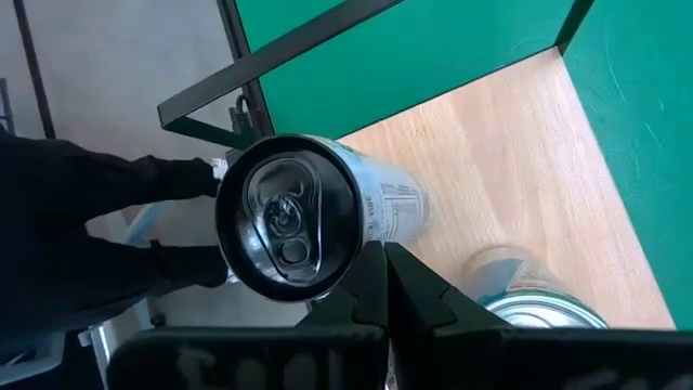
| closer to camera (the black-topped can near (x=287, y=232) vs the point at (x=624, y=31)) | The black-topped can near (x=287, y=232) |
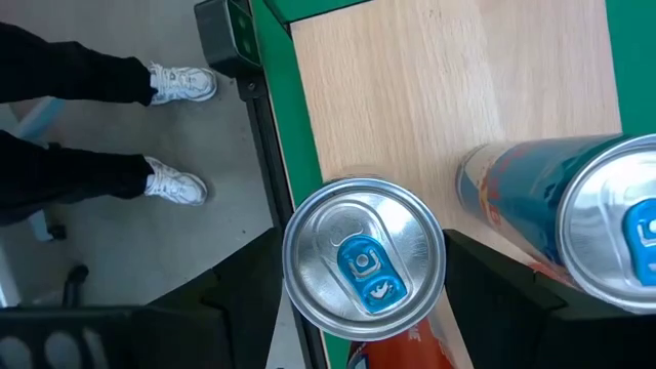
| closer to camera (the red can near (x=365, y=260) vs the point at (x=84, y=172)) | The red can near (x=365, y=260) |
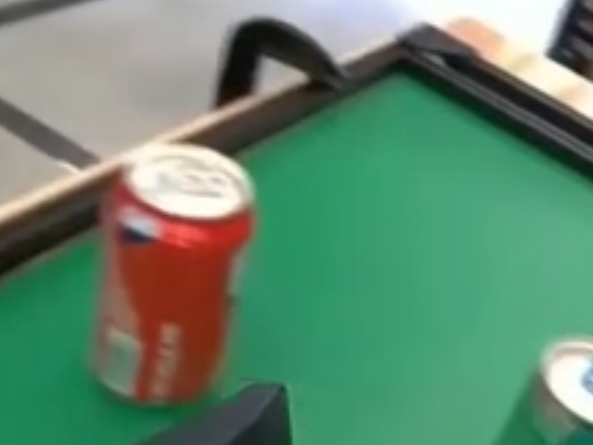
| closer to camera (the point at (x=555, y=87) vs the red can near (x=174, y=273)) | The red can near (x=174, y=273) |
